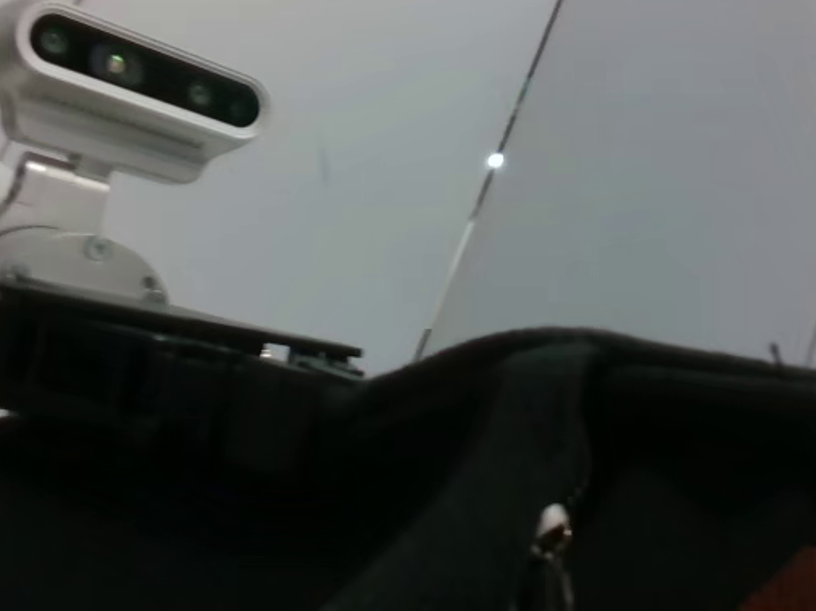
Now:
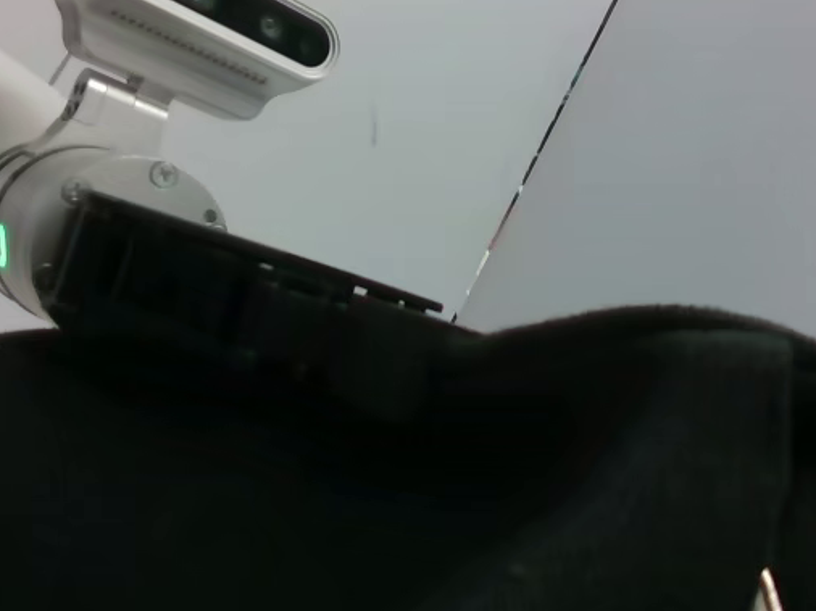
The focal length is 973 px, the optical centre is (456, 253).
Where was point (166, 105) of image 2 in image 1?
[106, 178]
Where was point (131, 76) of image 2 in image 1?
[69, 154]
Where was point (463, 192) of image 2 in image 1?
[424, 215]
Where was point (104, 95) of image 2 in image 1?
[43, 176]
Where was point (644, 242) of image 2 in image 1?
[602, 248]
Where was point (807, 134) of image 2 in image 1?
[747, 129]
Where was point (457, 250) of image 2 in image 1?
[423, 272]
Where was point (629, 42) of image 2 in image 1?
[571, 54]
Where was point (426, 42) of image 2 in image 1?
[373, 73]
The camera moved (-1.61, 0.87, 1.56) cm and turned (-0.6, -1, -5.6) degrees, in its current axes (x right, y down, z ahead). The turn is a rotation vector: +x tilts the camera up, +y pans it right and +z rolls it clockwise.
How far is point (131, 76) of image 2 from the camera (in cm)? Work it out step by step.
Match in image 1: (69, 154)
Lens distortion: small
Corrected for the turn = (69, 154) rotated by (0.6, 1, 5.6) degrees = (100, 108)
Shift in y = 108 − 76 = 32 px
Pixels from centre = 108 − 253 = -145 px
Depth = (focal length × move down − pixels from centre × move ahead) / shift = (973 × 0.87 − (-145) × 1.56) / 32 = (846.51 − (-226.2)) / 32 = 1072.71 / 32 = 33.5 cm
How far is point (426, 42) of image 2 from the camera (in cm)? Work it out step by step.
Match in image 1: (373, 73)
Lens distortion: small
Corrected for the turn = (373, 73) rotated by (0.6, 1, 5.6) degrees = (408, 56)
Shift in x = 408 − 426 = -18 px
Pixels from centre = 408 − 456 = -48 px
Depth = (focal length × move right − pixels from centre × move ahead) / shift = (973 × (-1.61) − (-48) × 1.56) / (-18) = (-1566.53 − (-74.88)) / (-18) = -1491.65 / (-18) = 82.9 cm
